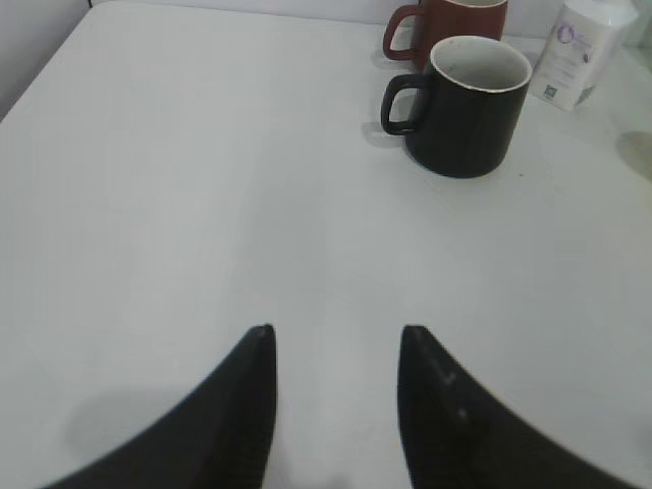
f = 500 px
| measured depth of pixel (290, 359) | 12.2 inches. |
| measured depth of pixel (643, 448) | 11.3 inches. |
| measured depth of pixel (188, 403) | 3.2 inches. |
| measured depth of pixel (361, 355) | 12.4 inches. |
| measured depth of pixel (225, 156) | 17.0 inches. |
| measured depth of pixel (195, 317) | 12.7 inches. |
